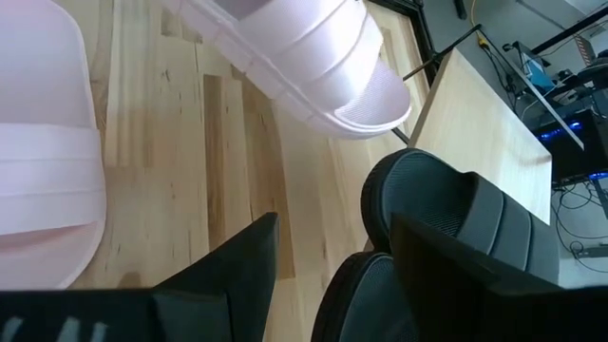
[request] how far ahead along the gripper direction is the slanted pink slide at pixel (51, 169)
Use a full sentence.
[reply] The forward offset of the slanted pink slide at pixel (51, 169) from the gripper's fingertips along the approach axis is 3.8 in.
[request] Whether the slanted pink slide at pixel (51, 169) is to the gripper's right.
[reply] No.
